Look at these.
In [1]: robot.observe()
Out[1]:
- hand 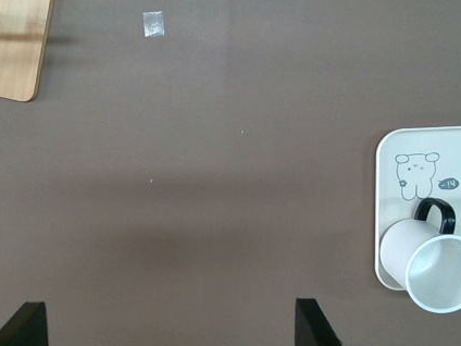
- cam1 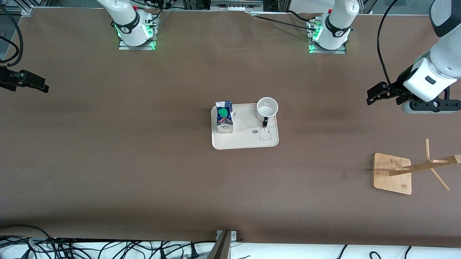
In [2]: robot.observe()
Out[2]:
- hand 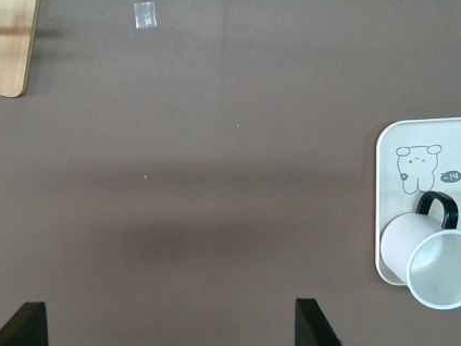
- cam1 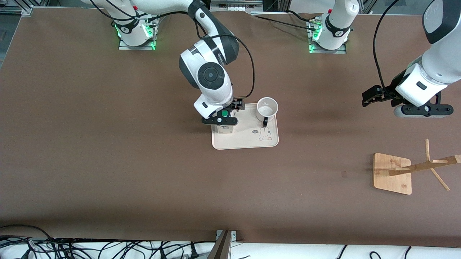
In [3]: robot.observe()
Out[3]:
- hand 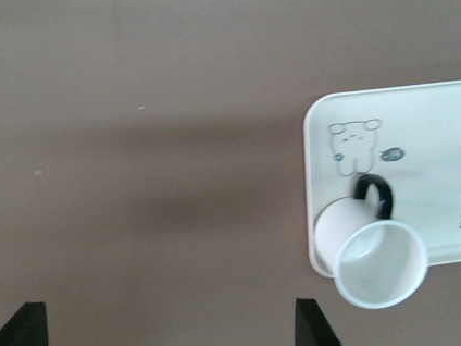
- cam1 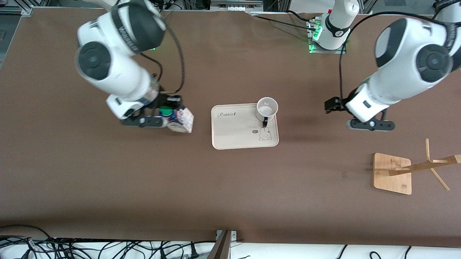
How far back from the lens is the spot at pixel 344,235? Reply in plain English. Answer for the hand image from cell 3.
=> Around 0.430 m.
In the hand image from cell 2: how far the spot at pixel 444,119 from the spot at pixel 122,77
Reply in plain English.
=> Straight line: 0.405 m.
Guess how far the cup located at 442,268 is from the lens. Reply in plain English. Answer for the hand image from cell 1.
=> Close to 0.568 m.
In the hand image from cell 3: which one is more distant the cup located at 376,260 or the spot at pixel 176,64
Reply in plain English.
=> The cup located at 376,260, by depth.
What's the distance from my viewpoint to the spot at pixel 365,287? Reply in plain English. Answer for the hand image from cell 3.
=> Depth: 0.457 m.
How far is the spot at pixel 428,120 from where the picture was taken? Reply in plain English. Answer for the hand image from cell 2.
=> I'd estimate 0.544 m.
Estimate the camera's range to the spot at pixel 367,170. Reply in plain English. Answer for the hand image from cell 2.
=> Somewhere near 0.551 m.
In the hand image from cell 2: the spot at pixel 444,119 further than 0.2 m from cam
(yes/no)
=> Yes
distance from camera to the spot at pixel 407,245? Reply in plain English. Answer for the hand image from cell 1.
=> 0.527 m, roughly.
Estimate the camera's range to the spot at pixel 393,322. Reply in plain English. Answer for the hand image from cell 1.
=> Maybe 0.609 m.
